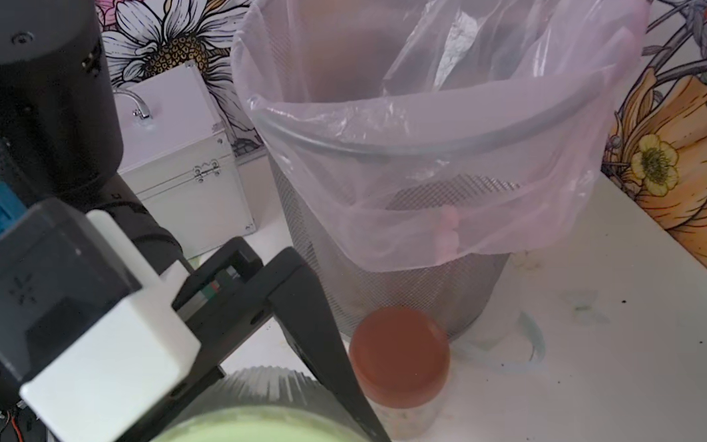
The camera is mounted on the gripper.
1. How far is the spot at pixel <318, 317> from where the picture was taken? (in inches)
~6.4 inches.
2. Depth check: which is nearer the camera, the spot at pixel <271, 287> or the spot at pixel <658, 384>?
The spot at pixel <271, 287>.
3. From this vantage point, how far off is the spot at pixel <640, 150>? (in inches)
~23.7 inches.
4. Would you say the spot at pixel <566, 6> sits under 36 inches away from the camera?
Yes.
